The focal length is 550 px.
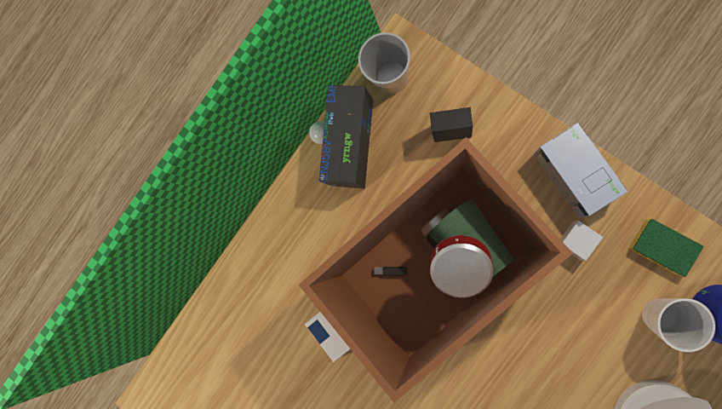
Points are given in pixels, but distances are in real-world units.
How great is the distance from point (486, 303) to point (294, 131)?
57.1cm

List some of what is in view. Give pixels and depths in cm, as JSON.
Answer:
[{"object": "ball", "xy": [317, 132], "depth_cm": 95.1}, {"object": "can", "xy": [461, 266], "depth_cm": 75.3}, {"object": "cup", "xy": [680, 322], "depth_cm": 85.1}, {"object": "box", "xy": [346, 136], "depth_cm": 89.1}]

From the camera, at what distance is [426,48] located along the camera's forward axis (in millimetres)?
967

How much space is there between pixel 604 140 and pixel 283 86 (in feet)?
3.699

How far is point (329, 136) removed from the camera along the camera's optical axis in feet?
2.937

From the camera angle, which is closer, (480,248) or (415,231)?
(480,248)

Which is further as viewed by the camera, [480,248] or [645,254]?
[645,254]

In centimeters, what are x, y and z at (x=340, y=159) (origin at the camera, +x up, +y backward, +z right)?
(7.2, -89.0, -3.4)

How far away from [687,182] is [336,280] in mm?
1265

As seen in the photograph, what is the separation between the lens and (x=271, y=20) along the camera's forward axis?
2.684 ft

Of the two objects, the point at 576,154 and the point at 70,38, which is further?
the point at 70,38

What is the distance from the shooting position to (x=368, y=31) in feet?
3.807

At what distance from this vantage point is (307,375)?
969 millimetres

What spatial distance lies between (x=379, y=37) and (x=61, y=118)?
1609 mm

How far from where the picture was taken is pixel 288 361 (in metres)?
0.976

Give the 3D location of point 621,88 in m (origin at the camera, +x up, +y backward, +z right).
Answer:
(0.355, -1.691, 0.798)

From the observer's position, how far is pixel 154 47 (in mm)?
1977

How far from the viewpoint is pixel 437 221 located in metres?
0.885
